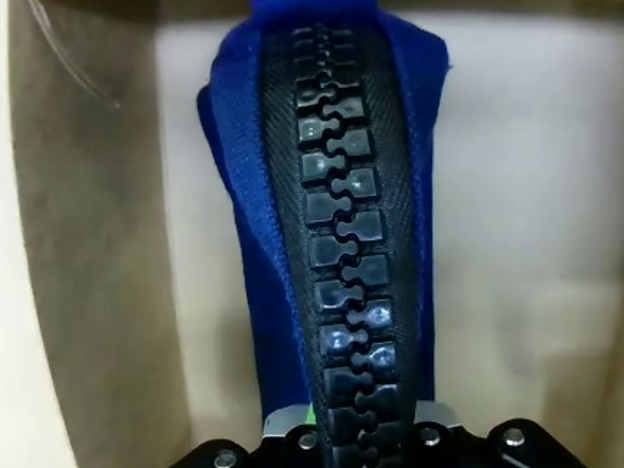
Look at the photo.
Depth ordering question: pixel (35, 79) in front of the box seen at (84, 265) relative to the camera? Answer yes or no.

Yes.

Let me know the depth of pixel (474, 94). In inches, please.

It's roughly 7 inches from the lens.

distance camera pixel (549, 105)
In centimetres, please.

Close to 17 centimetres.

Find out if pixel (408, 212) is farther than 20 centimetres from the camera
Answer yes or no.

No.

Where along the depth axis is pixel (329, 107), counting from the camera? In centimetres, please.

It's roughly 9 centimetres from the lens.

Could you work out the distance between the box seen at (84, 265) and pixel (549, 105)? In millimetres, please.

About 165 millimetres apart.

